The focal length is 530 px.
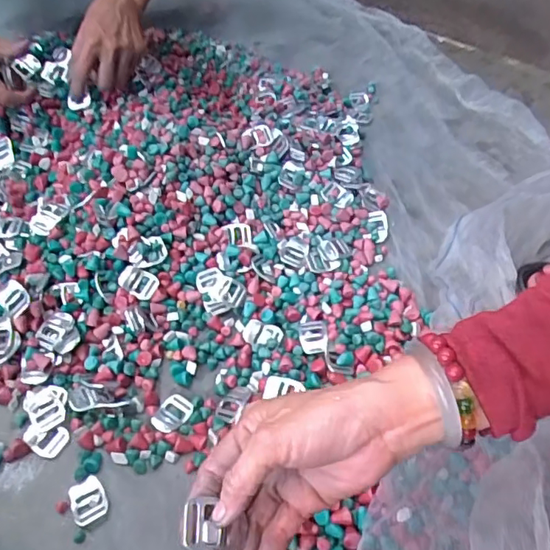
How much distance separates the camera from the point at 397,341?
0.527 m

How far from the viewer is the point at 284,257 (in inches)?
23.73

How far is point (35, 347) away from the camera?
511 millimetres

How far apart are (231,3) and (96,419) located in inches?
29.22

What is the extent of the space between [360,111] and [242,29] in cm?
29.6

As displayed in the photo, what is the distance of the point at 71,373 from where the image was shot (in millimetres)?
516

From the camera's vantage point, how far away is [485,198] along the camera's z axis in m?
0.680

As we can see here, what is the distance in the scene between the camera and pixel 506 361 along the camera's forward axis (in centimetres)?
28.4

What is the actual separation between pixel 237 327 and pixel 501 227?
310 mm

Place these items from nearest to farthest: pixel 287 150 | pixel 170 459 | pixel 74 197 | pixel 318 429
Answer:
pixel 318 429
pixel 170 459
pixel 74 197
pixel 287 150

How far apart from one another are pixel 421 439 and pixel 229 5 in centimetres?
85.0

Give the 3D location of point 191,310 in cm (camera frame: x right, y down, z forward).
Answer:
(-8.9, 3.7, 56.5)

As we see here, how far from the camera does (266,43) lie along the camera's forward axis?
91.0 cm

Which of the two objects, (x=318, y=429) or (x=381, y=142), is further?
(x=381, y=142)

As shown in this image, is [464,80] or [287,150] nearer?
[287,150]

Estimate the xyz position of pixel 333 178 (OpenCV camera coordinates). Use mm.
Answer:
(74, -122, 671)

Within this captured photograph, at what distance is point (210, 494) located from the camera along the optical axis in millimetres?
304

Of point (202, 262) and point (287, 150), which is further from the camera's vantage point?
point (287, 150)

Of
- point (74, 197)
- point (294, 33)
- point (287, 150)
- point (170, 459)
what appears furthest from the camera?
point (294, 33)

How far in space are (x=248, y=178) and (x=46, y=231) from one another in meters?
0.236

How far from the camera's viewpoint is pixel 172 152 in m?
0.609

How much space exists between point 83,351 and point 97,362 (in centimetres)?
2.2

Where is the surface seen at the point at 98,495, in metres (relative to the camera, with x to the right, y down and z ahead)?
(-0.151, 0.188, 0.452)
